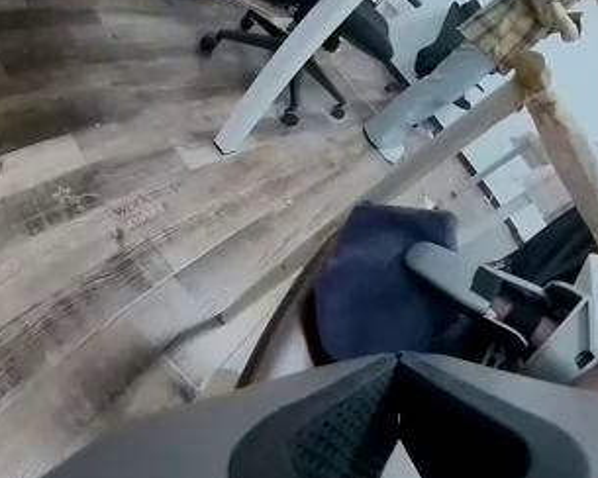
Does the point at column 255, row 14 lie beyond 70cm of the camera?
yes
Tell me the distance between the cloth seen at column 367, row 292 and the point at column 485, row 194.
approx. 310.5cm
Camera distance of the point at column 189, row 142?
approx. 80.5cm
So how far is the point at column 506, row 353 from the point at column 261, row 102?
approx. 74.6cm
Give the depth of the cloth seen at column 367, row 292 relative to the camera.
approx. 21.7cm
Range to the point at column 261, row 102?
approx. 72.4cm
